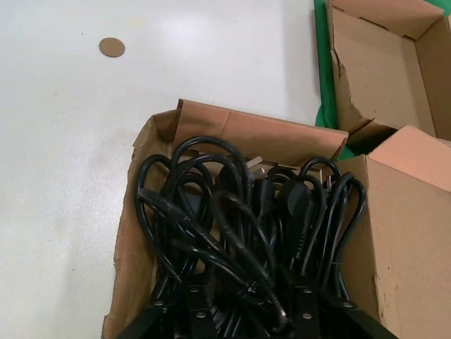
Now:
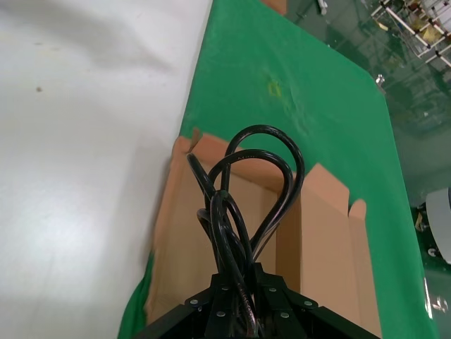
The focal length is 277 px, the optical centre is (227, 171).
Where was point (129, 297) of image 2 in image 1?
[315, 117]
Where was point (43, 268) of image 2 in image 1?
[245, 91]
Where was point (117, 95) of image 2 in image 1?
out of view
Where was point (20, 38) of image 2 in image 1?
out of view
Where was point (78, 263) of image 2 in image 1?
[269, 89]
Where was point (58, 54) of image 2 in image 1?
out of view
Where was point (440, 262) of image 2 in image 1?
out of view
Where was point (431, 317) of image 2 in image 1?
out of view
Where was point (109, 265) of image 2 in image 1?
[293, 92]
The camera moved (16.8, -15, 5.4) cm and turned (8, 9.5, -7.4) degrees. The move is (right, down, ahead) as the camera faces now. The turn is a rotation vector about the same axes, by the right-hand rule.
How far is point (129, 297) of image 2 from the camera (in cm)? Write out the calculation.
Same point in image 1: (315, 117)
Lens distortion: small
Without the rotation = (315, 117) rotated by (-8, -9.5, 7.4) degrees = (269, 166)
Disparity in x = 269 - 129 = 140 px
Pixels from centre = 269 - 227 = 42 px
Depth = (focal length × move right - pixels from centre × move ahead) / disparity = (277 × 16.8 - 42 × 5.4) / 140 = (4653.6 - 226.8) / 140 = 4426.8 / 140 = 31.6 cm
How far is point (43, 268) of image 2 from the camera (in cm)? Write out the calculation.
Same point in image 1: (245, 91)
Lens distortion: small
Without the rotation = (245, 91) rotated by (-8, -9.5, 7.4) degrees = (207, 131)
Disparity in x = 207 - 43 = 164 px
Pixels from centre = 207 - 227 = -20 px
Depth = (focal length × move right - pixels from centre × move ahead) / disparity = (277 × 16.8 - (-20) × 5.4) / 164 = (4653.6 - (-108)) / 164 = 4761.6 / 164 = 29.0 cm
